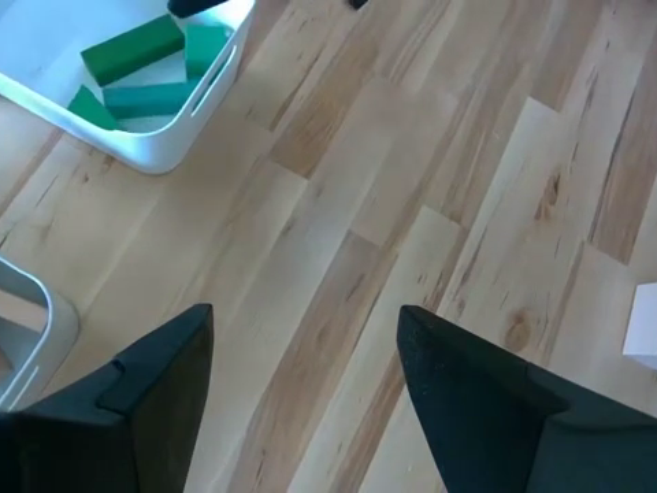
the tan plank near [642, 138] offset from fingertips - right 319 millimeters, up 16 millimeters, forward 306 millimeters
